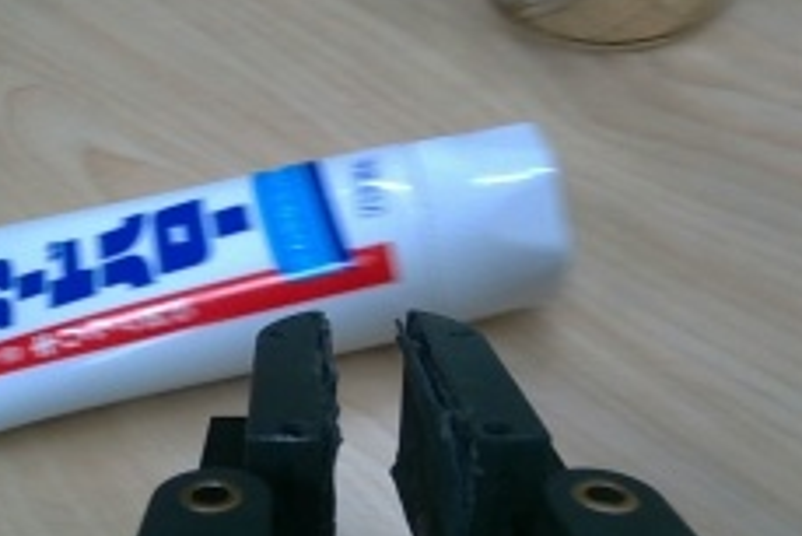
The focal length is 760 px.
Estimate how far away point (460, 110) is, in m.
0.204
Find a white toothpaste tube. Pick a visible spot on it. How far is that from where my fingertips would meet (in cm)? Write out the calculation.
Where the fingertips would meet: pixel (359, 369), depth ≈ 11.2 cm
White toothpaste tube: pixel (82, 310), depth ≈ 15.6 cm
Forward = object depth - fingertip depth = 15.6 - 11.2 = 4.4 cm
Right of the fingertips ≈ -5.3 cm
Down from the fingertips ≈ -1.0 cm
Straight-line distance = √(forward² + right² + down²) = √(4.4² + (-5.3)² + (-1.0)²) = 7.0 cm
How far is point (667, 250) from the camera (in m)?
0.172
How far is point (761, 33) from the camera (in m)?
0.203
